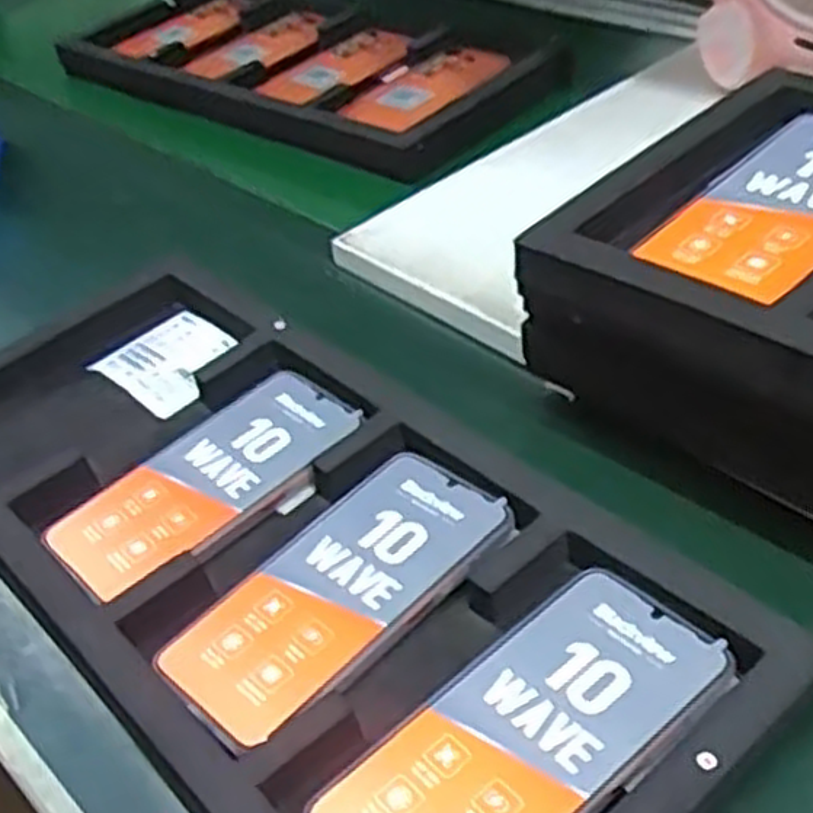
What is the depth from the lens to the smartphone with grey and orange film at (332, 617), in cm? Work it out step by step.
Opposite edges: (196, 712), (468, 483)
Actual span across the line of sight ~ 16.6 cm
Apparent span = sqrt((468 - 196)**2 + (712 - 483)**2) = 356 px
Focal length ~ 990 px
Depth = focal length * actual span / apparent span = 990 * 16.6 / 356 = 46.2 cm
